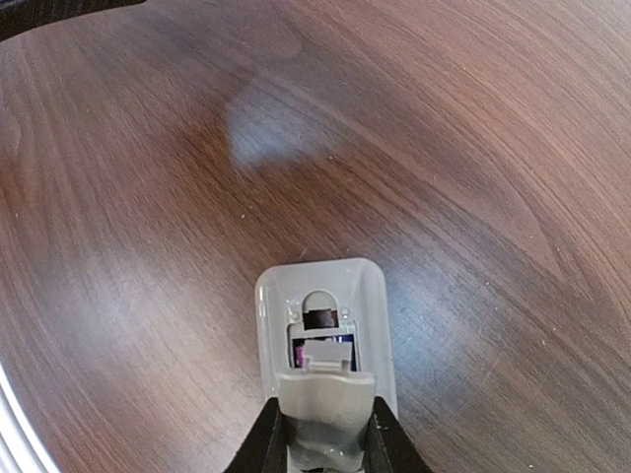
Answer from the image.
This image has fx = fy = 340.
In the actual world, the spot at 601,316 is how far from the spot at 475,207? Tell me briefly. -> They're about 0.089 m apart.
Is the spot at 62,157 at a shallower depth than the spot at 601,316? -> no
Can you see whether the spot at 398,22 or the spot at 475,207 is farther from the camera? Tell me briefly. -> I'd go with the spot at 398,22.
Using depth, how far is the spot at 62,157 from the spot at 211,171? Tell me briefly. -> The distance is about 0.116 m.
